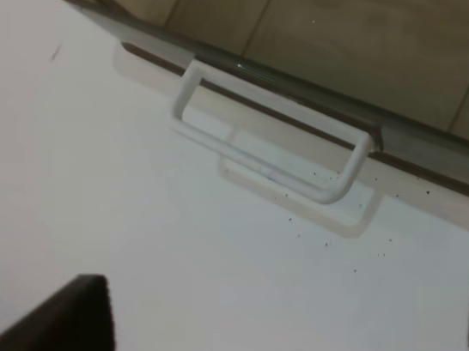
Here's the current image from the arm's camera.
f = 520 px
In the wrist camera view, aligning the jaws with the drawer at (x=386, y=34) takes a move of seven centimetres to the right and two centimetres up.
Along the tool axis, the drawer at (x=386, y=34) sits beyond the tool tip by twenty-one centimetres.
